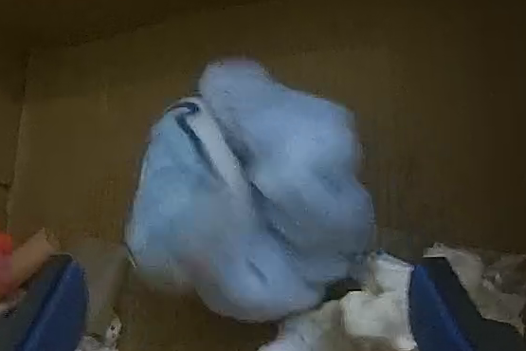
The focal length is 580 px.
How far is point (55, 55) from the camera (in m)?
0.326
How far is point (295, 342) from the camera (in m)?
0.185
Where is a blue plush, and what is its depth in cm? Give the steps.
Location: (256, 192)
Endpoints: (144, 148), (373, 245)
Span in pixels = sqrt((373 - 144)^2 + (245 - 148)^2) = 249 px
Physical span: about 8.6 cm
Depth = focal length * physical span / span in pixels = 580 * 8.6 / 249 = 20.0 cm
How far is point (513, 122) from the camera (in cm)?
20.2
